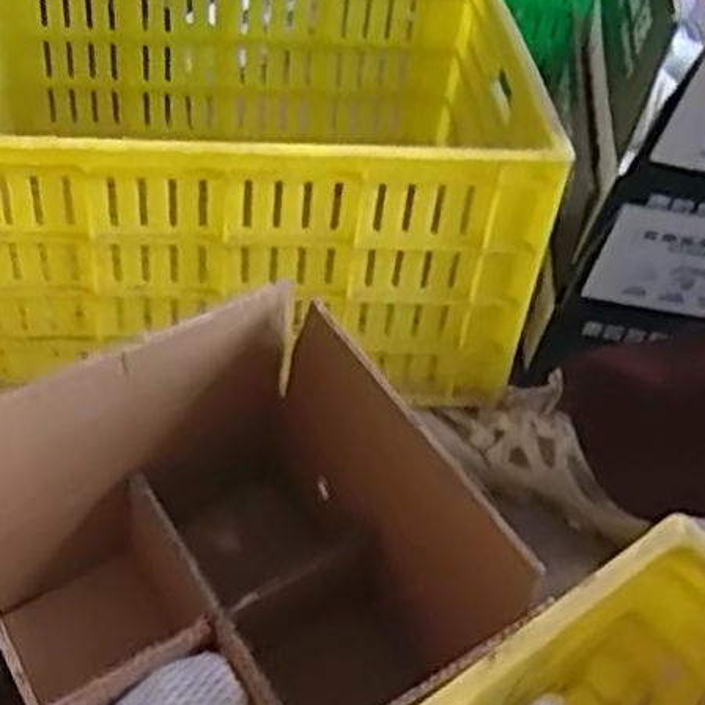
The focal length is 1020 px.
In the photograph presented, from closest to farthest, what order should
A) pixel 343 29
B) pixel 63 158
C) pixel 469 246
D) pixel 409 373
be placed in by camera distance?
pixel 63 158
pixel 469 246
pixel 409 373
pixel 343 29

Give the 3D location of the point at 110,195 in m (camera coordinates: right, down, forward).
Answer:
(-0.172, -0.111, 0.704)

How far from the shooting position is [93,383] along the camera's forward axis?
2.044ft

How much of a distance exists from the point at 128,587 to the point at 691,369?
18.30 inches

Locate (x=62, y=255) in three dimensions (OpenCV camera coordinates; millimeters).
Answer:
(-216, -72, 738)

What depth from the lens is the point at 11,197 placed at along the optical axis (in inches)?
27.53

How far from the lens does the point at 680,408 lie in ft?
2.57

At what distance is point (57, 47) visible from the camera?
951mm

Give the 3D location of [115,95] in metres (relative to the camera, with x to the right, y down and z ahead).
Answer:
(-0.242, -0.263, 1.006)

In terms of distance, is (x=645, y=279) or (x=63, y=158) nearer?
(x=63, y=158)

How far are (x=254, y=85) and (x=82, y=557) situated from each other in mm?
505

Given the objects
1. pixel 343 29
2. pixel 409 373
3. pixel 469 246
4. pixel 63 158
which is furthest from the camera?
pixel 343 29

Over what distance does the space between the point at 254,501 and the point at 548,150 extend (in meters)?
0.36

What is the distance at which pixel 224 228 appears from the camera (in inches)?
28.98

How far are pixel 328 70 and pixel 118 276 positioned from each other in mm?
379

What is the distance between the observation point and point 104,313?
781mm

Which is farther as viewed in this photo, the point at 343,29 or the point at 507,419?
the point at 343,29

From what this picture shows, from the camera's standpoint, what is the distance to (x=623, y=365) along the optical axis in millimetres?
812

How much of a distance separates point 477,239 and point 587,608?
301mm

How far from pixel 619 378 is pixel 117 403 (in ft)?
1.29

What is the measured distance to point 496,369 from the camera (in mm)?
856

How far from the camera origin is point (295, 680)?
3.112ft

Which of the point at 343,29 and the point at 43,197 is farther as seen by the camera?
the point at 343,29
